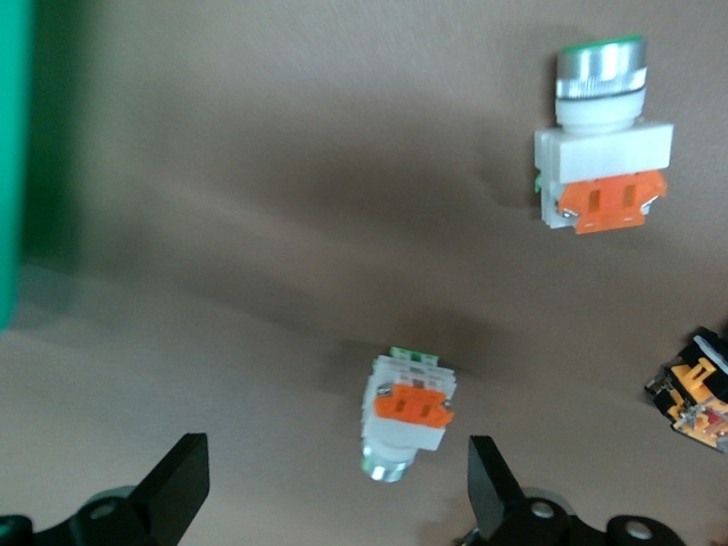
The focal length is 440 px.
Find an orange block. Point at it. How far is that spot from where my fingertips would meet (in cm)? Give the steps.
Where the fingertips would meet: pixel (339, 444), depth ≈ 16.4 cm
Orange block: pixel (605, 204), depth ≈ 15.5 cm
Forward = object depth - fingertip depth = 15.5 - 16.4 = -0.9 cm
Right of the fingertips ≈ 9.5 cm
Down from the fingertips ≈ -8.8 cm
Total distance = √(forward² + right² + down²) = √((-0.9)² + 9.5² + (-8.8)²) = 13.0 cm
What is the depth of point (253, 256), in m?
0.20
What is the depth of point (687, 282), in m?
0.20
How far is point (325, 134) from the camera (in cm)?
17.2
